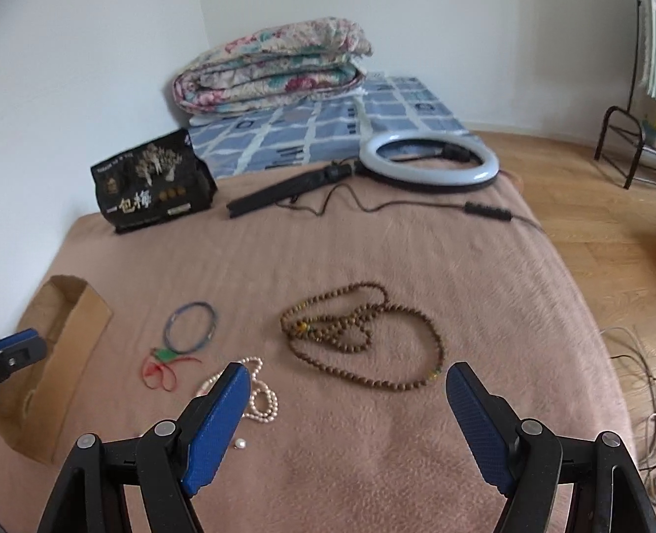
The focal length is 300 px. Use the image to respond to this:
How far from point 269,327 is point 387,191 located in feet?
0.879

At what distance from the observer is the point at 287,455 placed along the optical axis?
0.661 ft

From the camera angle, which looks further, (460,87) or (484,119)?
(484,119)

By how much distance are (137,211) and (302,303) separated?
392 mm

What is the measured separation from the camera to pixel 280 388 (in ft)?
0.800

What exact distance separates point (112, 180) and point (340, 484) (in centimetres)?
57.7

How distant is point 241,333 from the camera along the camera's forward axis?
0.294m

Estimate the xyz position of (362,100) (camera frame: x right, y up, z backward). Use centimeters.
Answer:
(10.7, 56.3, -91.1)

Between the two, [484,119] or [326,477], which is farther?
[484,119]

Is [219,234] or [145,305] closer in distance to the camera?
[145,305]

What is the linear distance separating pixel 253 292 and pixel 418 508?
26.8 centimetres

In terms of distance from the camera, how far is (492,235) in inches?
13.36

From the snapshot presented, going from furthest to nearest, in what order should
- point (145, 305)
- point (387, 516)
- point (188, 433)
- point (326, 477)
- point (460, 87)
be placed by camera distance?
1. point (460, 87)
2. point (145, 305)
3. point (326, 477)
4. point (387, 516)
5. point (188, 433)

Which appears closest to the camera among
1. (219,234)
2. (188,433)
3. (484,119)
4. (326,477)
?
(188,433)

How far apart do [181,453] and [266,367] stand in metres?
0.205

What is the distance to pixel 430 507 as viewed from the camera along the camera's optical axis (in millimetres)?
154

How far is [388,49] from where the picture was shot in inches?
45.79

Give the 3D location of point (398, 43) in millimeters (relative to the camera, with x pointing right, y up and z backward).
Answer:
(312, 1076, -1137)

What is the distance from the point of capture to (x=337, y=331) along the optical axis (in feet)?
0.898

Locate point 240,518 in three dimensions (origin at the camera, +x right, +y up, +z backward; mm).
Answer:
(-71, -189, -165)

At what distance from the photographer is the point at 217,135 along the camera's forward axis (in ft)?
2.827

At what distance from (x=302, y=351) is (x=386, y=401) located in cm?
8.9

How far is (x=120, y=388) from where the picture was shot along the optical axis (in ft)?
0.851
